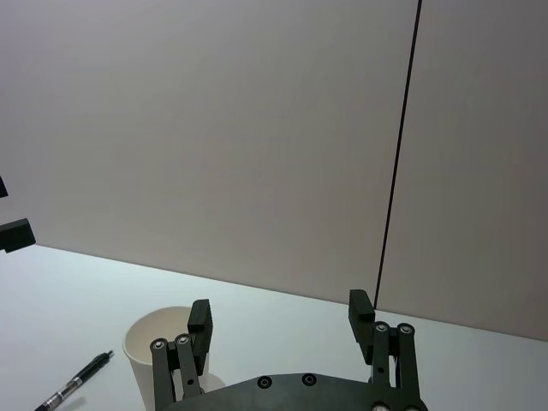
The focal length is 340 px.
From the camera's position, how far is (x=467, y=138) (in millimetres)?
437

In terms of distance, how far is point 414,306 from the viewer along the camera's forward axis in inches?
21.23

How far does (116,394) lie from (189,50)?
483 mm

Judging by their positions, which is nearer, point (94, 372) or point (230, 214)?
point (94, 372)

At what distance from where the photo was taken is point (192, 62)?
0.517 metres

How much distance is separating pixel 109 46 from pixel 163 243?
35.6cm

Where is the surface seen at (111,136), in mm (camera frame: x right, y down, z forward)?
(-291, -126, 608)

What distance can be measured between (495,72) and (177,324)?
0.480m

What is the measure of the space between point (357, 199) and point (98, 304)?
0.464 m

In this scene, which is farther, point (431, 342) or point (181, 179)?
point (181, 179)

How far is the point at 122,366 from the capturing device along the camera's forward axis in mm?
450

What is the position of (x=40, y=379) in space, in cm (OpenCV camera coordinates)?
(-30.2, 22.7, 43.5)

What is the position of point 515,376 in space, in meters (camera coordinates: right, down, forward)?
(0.319, 0.225, 0.440)

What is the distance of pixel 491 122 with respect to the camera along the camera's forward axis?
42.3 centimetres

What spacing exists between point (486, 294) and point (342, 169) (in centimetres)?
28.5

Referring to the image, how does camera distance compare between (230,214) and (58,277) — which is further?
(58,277)

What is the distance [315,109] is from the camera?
48.4 centimetres

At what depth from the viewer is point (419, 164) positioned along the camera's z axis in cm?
46.6

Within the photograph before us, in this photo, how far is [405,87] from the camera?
0.440 meters

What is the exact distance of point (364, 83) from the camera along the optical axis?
0.454m

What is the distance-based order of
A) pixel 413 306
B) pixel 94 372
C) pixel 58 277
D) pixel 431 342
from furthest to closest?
pixel 58 277, pixel 413 306, pixel 431 342, pixel 94 372

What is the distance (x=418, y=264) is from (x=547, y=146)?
0.736ft

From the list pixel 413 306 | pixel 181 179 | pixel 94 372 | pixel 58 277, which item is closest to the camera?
pixel 94 372
